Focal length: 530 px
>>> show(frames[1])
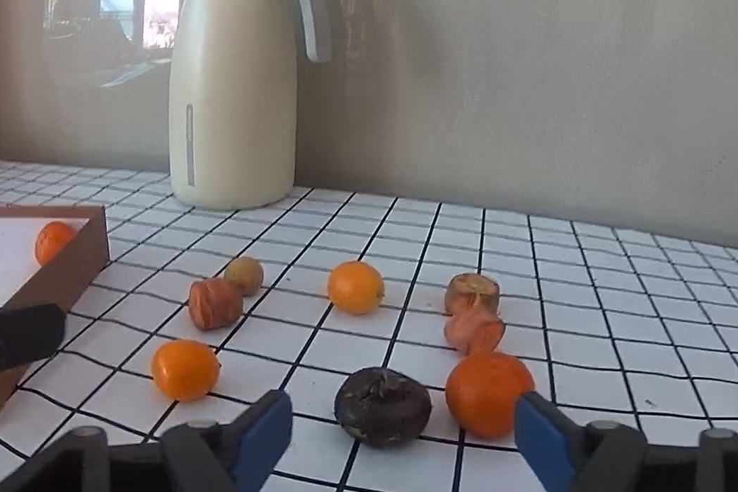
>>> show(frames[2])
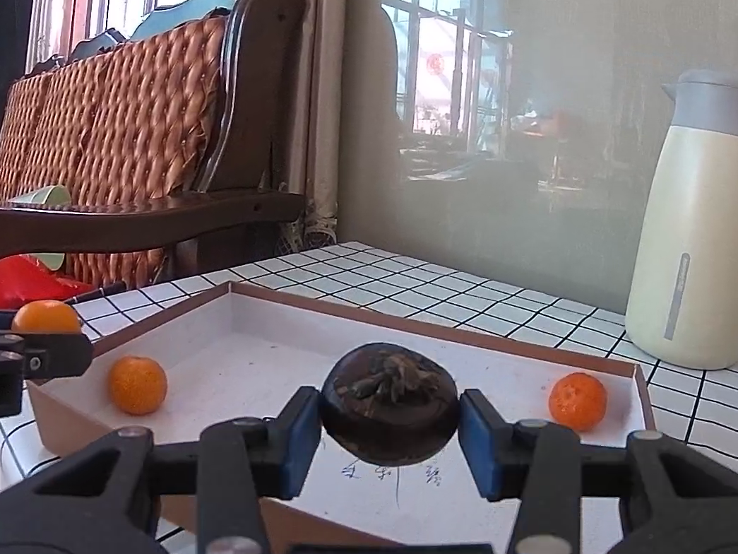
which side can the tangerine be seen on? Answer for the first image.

Right

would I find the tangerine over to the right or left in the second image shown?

Left

